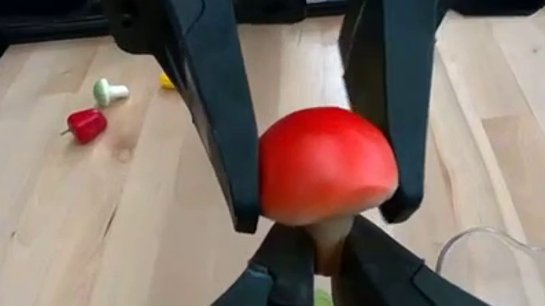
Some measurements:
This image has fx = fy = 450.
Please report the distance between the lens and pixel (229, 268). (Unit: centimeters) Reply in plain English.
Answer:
Pixel (229, 268) lies at roughly 34.9 cm from the camera.
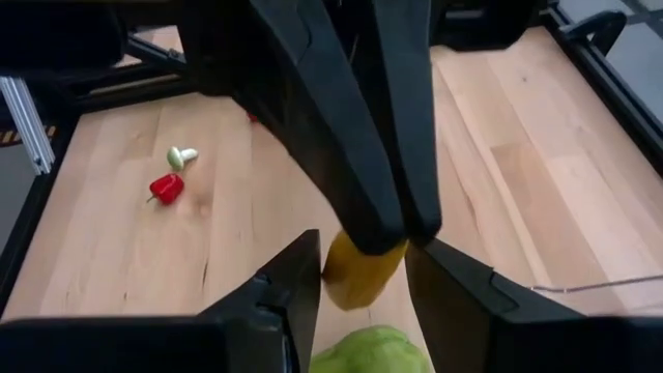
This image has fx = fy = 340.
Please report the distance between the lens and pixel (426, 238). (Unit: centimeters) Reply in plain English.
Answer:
Pixel (426, 238) lies at roughly 7.2 cm from the camera.
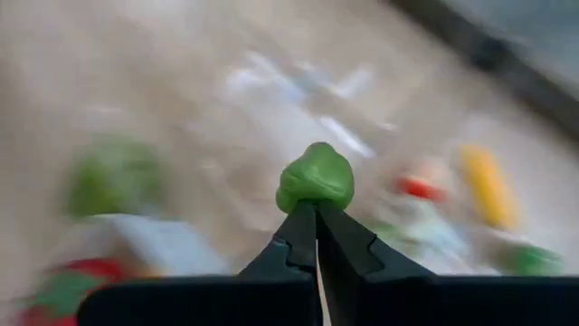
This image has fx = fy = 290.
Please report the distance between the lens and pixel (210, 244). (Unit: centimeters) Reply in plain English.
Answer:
Pixel (210, 244) lies at roughly 27.7 cm from the camera.
